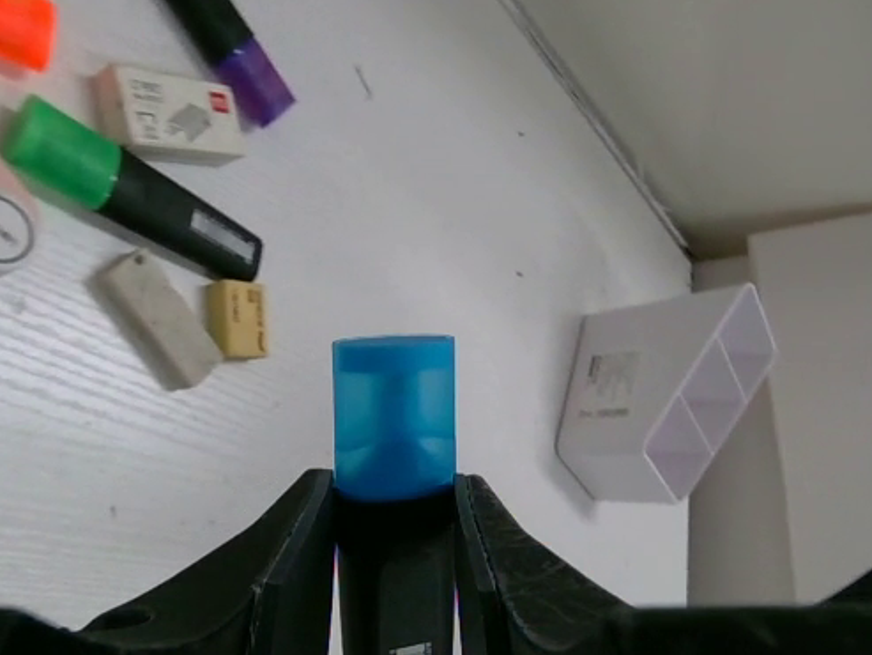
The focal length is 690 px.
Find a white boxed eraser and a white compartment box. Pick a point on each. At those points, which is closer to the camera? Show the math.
White boxed eraser: at (167, 117), depth ≈ 26.7 cm
White compartment box: at (667, 374), depth ≈ 51.3 cm
Depths: 26.7 < 51.3
Closer: white boxed eraser
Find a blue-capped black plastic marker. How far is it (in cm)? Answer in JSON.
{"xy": [395, 383], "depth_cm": 13.6}
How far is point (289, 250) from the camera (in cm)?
33.4
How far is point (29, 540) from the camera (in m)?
0.231
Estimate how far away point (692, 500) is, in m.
0.862
